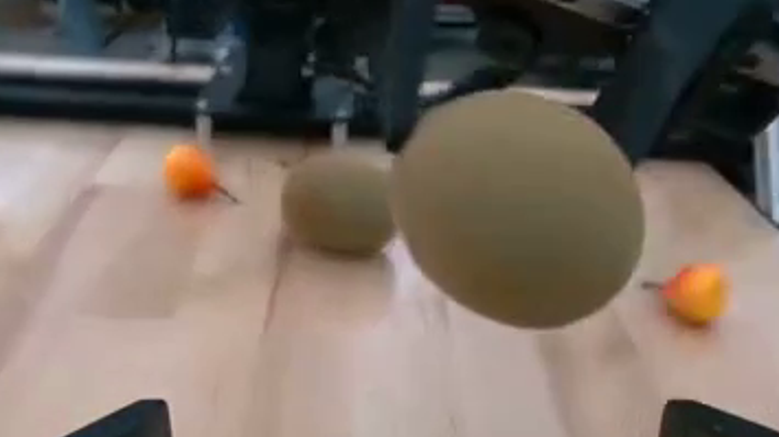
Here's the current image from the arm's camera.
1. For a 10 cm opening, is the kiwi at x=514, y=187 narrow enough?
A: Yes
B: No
A
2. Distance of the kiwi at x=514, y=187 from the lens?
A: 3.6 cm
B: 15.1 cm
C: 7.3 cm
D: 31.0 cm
B
